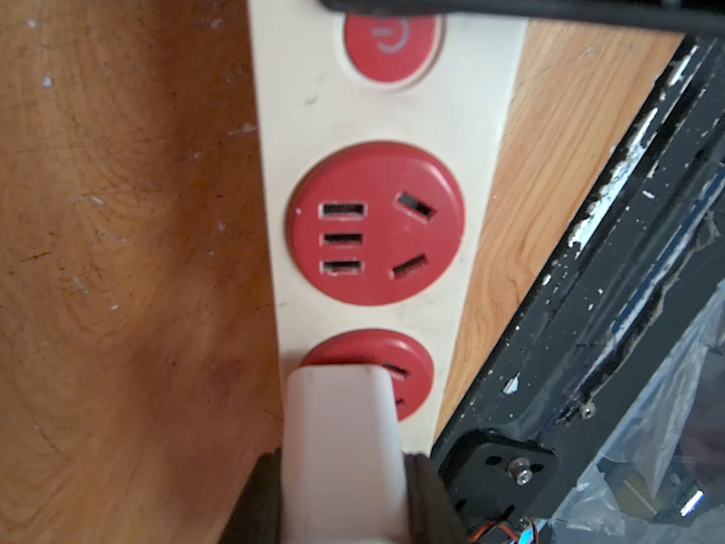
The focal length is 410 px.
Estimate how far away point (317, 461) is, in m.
0.079
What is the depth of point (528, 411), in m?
0.226
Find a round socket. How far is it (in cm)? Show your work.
Position in the image: (375, 211)
Edge pixels: (287, 223), (464, 223)
Size in pixels = 464 - 287 = 177 px
Real size: about 3.4 cm
Depth = focal length * real size / size in pixels = 410 * 3.4 / 177 = 7.9 cm
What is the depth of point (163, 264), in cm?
13.6
